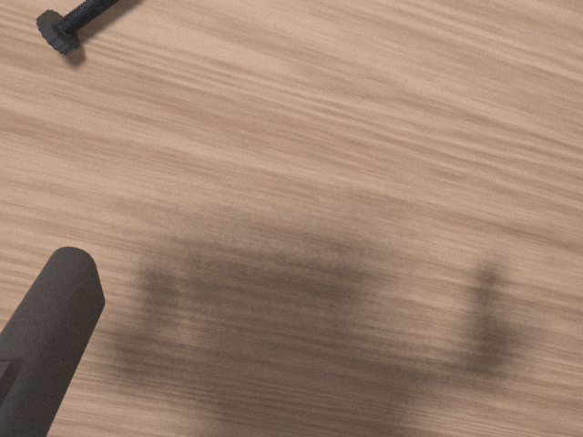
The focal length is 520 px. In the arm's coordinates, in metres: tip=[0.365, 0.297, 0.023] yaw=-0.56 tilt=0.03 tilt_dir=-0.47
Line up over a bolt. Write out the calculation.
Bolt: pixel (69, 24)
Where the gripper would land: (324, 157)
Gap right in the picture: about -0.058 m
Gap up in the picture: about 0.036 m
Picture right, in the arm's axes = (cos(yaw), sin(yaw)) = (cos(-0.56), sin(-0.56)) = (0.847, -0.531)
Picture up, in the arm's axes = (-sin(yaw), cos(yaw)) = (0.531, 0.847)
Move = gap right * picture right + gap up * picture up = -0.058 * (0.847, -0.531) + 0.036 * (0.531, 0.847) = (-0.030, 0.061) m
New position = tip + move = (0.365, 0.297) + (-0.030, 0.061) = (0.335, 0.358) m
Distance to move = sqrt((-0.030)^2 + 0.061^2) = 0.068 m
Lined up before the move (within 0.02 m)? 0.068 >= 0.02, so no
